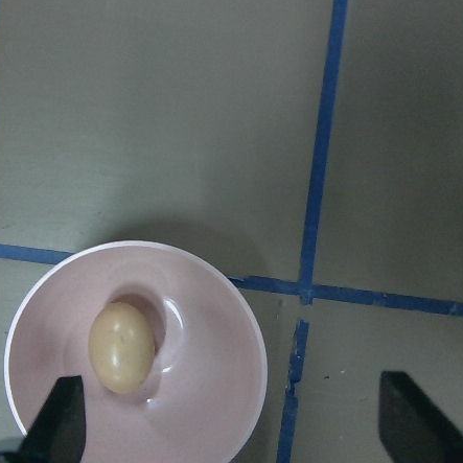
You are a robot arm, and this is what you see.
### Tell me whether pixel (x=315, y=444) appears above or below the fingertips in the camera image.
below

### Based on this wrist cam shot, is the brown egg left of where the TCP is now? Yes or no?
yes

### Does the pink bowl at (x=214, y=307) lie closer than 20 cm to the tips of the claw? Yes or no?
yes

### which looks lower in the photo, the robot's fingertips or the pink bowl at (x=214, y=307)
the robot's fingertips

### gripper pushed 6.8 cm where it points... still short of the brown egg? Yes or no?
yes

